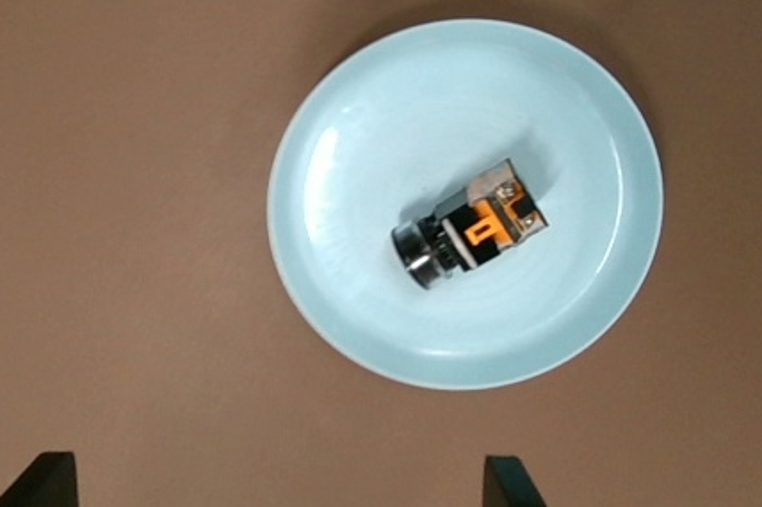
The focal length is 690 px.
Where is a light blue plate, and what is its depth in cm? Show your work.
Location: (444, 100)
Edge pixels: (269, 204), (661, 204)
Apparent size = 661 - 269 = 392 px
True size ≈ 18.4 cm
Distance from the camera = focal length · true size / apparent size = 690 · 18.4 / 392 = 32.4 cm
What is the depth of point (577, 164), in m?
0.328
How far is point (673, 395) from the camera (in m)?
0.367
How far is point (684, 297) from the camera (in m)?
0.349
